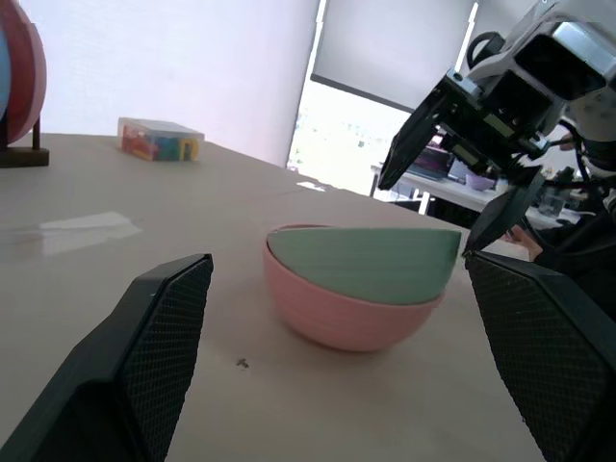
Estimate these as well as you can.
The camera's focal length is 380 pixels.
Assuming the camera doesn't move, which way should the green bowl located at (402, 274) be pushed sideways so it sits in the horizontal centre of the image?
left

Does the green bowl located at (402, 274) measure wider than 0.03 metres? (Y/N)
Y

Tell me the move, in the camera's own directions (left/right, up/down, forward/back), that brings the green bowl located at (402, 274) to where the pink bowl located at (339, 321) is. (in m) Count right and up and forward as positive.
[-0.036, -0.030, 0.012]

